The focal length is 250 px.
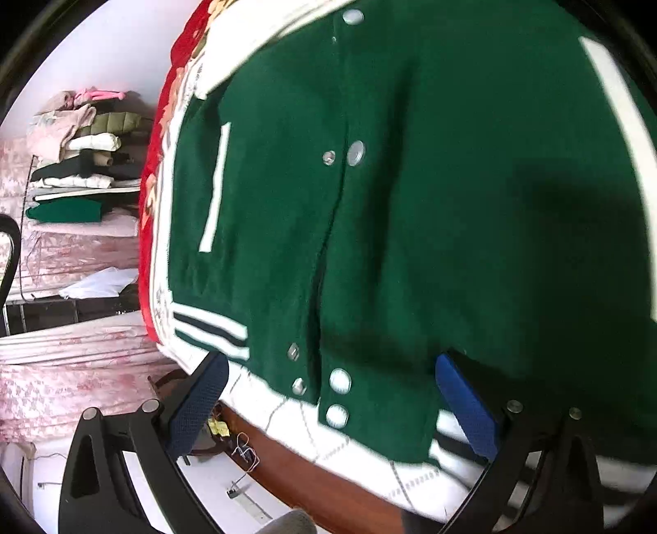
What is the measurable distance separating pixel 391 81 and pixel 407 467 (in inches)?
8.54

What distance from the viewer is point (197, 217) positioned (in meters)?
0.246

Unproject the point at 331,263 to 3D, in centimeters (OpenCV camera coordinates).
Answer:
(-0.2, -0.9, 13.3)

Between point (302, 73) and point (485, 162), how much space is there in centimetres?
14.2

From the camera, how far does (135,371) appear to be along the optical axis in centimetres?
141.9

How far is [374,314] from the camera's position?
0.407 ft

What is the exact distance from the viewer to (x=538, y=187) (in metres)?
0.071

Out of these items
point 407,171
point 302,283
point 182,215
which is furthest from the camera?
point 182,215

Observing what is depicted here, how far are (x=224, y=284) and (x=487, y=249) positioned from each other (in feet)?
0.662

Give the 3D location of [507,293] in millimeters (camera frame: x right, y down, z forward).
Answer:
(69, 5, 85)

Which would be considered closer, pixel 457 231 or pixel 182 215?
pixel 457 231

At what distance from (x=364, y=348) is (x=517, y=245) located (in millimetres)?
89

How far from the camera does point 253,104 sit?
17.1 centimetres

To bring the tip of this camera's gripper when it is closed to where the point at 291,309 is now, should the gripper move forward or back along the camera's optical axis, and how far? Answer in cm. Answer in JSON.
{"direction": "forward", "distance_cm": 2.8}

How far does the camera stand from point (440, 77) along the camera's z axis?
0.285 ft

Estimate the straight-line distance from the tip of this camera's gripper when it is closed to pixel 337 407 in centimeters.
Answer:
4.4

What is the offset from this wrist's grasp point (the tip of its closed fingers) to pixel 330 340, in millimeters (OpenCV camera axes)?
(-3, -1, 8)

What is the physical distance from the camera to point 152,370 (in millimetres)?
1551

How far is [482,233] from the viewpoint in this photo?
0.090 m

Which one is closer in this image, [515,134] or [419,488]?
[515,134]

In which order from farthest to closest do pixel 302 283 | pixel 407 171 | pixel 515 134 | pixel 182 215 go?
pixel 182 215
pixel 302 283
pixel 407 171
pixel 515 134

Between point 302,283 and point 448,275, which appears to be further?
point 302,283

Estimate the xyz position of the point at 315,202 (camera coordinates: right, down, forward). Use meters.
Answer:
(-0.012, -0.046, 0.144)

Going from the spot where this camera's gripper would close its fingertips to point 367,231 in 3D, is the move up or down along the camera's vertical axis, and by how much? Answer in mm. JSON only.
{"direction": "up", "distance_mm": 59}

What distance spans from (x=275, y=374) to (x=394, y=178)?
0.153 metres

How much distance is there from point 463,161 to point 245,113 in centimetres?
19.0

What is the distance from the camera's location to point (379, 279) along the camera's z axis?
0.122 m
